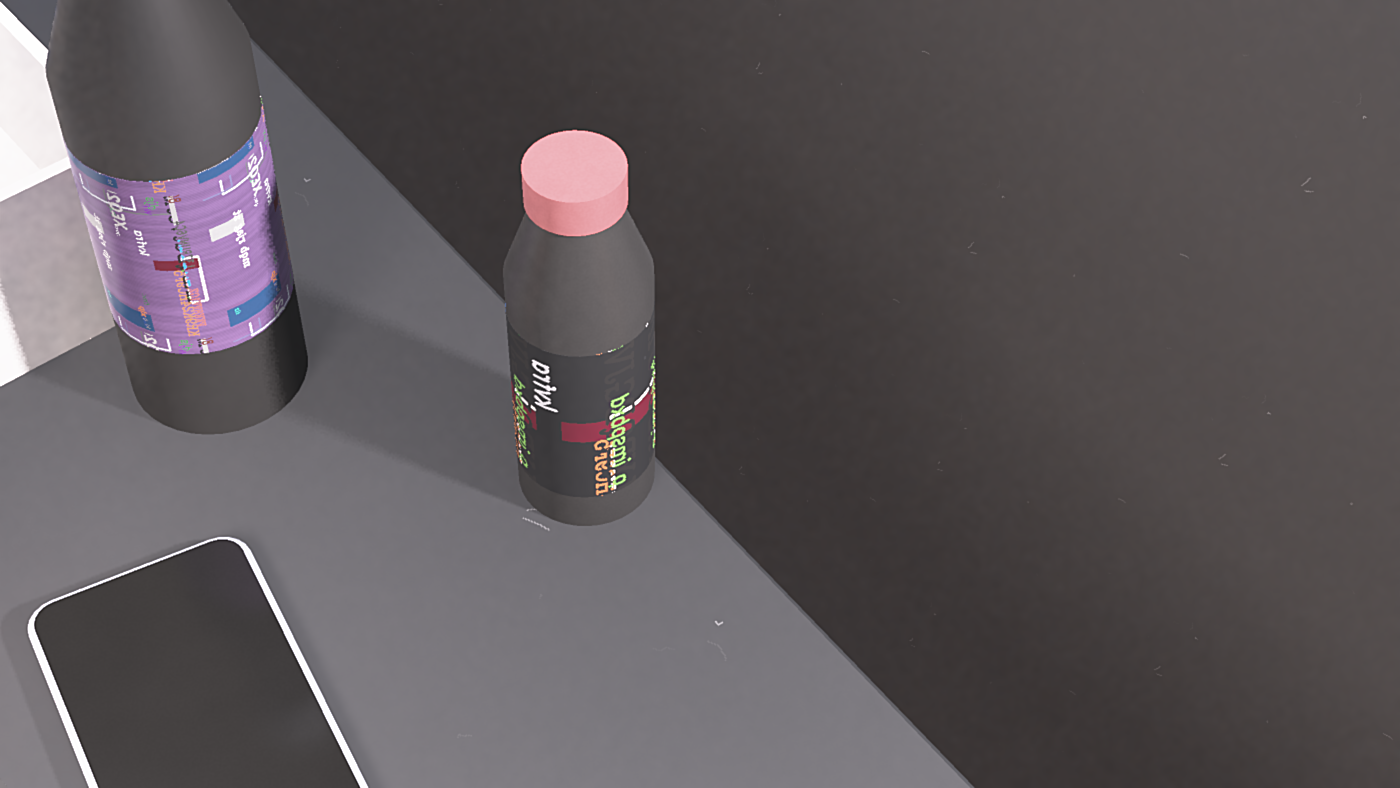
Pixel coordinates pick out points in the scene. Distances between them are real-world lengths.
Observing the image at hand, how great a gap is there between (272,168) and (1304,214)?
391 mm

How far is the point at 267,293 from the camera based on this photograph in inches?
27.16

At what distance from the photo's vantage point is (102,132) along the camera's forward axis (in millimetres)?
622

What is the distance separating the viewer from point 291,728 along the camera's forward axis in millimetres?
635

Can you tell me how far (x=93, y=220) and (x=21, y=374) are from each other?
0.334 feet

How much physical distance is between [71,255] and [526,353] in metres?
0.178

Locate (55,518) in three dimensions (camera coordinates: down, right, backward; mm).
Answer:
(40, -208, -696)

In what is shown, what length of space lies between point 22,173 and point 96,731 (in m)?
0.256

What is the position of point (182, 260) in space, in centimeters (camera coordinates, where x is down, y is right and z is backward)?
(-4.1, -15.8, -65.9)

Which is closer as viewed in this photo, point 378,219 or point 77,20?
point 77,20

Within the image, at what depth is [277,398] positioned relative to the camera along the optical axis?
72.3 cm

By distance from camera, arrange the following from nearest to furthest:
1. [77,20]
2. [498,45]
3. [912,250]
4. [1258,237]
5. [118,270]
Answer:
[77,20]
[118,270]
[1258,237]
[912,250]
[498,45]

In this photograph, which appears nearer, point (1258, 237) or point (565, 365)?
point (565, 365)

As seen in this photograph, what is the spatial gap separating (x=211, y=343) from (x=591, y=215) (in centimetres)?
15.5

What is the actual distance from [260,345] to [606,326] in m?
0.136

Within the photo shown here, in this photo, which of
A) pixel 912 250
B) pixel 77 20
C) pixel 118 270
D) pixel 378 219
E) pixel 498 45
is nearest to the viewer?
pixel 77 20

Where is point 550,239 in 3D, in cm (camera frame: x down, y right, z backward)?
(-4.4, -4.3, -61.4)

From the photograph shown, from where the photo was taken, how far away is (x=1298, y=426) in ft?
2.881

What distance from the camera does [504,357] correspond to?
2.445 feet

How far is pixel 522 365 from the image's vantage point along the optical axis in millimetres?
650

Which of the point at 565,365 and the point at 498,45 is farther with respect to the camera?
the point at 498,45

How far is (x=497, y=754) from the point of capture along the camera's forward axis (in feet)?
2.099

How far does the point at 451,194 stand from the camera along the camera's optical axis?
60.05 inches
